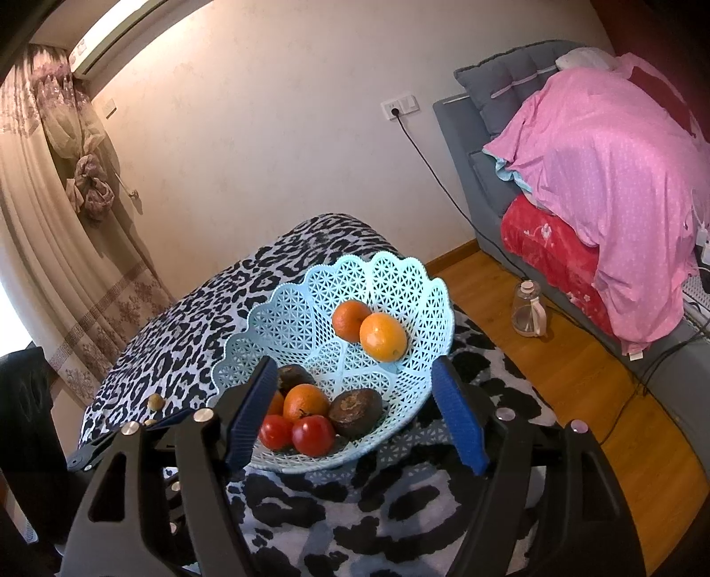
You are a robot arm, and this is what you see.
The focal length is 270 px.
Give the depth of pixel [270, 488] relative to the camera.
roughly 16.6 centimetres
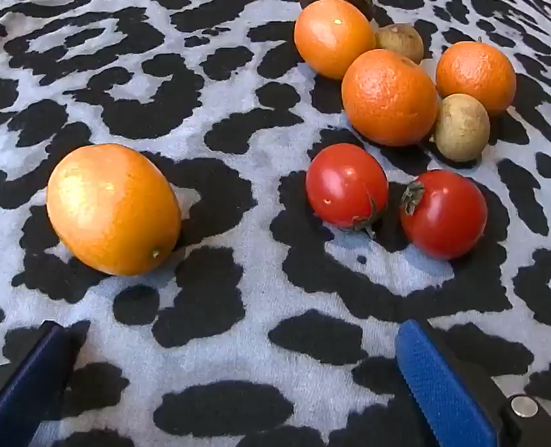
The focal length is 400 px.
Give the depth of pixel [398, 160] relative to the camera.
roughly 15.4 centimetres
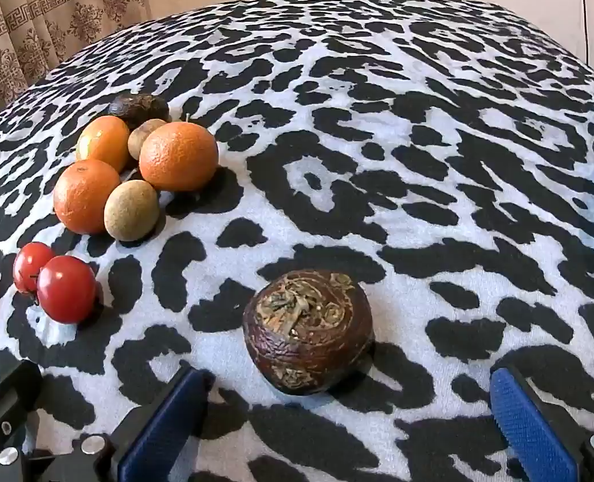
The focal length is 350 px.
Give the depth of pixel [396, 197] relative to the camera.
roughly 15.1 centimetres
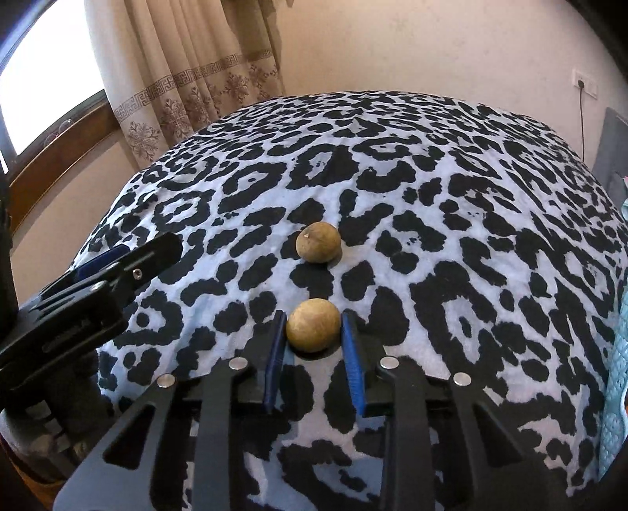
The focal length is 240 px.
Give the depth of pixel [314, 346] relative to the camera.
roughly 11.2 centimetres
